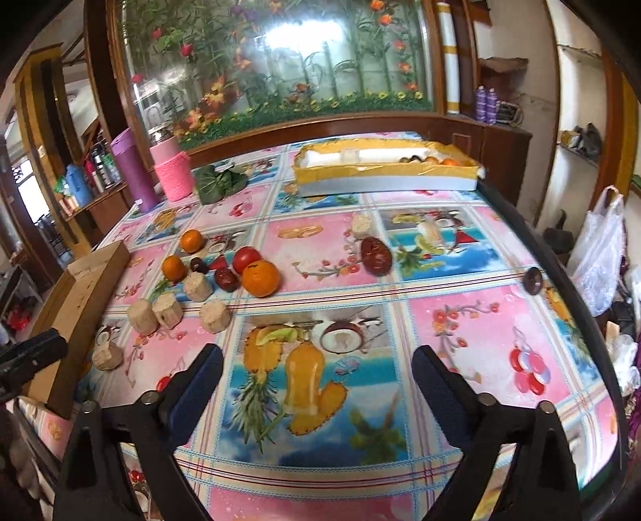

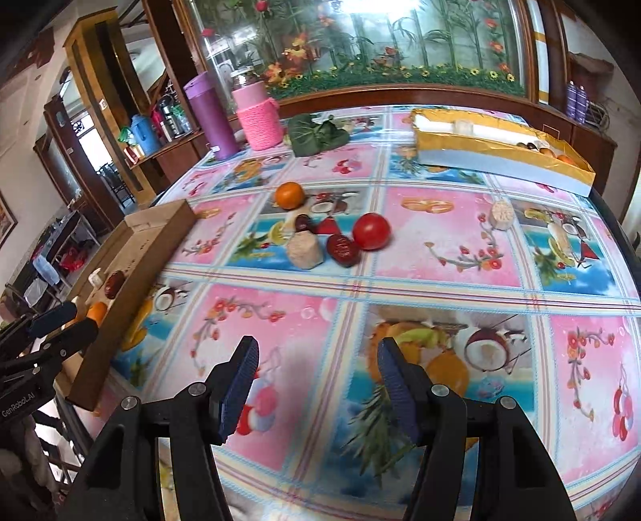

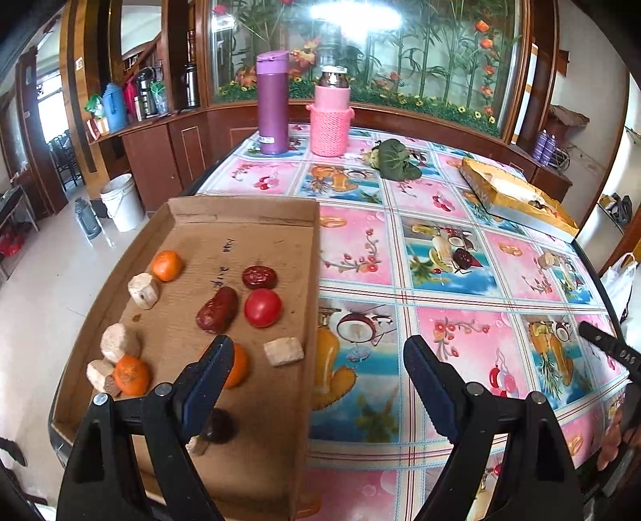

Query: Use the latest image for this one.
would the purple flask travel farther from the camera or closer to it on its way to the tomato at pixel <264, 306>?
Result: closer
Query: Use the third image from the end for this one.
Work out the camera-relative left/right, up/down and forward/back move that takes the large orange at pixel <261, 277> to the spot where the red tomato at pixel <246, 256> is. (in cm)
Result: left: 2.2 / up: 2.2 / forward: 2.5
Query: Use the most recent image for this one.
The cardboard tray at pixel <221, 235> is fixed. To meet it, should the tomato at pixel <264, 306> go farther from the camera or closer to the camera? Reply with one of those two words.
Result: farther
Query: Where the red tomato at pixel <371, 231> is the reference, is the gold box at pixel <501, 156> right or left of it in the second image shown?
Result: right
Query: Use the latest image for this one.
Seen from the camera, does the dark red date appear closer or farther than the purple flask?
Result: closer
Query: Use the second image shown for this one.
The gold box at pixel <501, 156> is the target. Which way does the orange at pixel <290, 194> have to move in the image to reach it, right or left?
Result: right
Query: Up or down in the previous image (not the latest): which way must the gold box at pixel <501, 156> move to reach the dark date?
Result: down
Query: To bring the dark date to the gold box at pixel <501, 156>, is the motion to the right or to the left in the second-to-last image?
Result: right
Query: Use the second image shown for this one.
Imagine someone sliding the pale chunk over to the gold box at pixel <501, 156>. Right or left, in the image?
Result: right
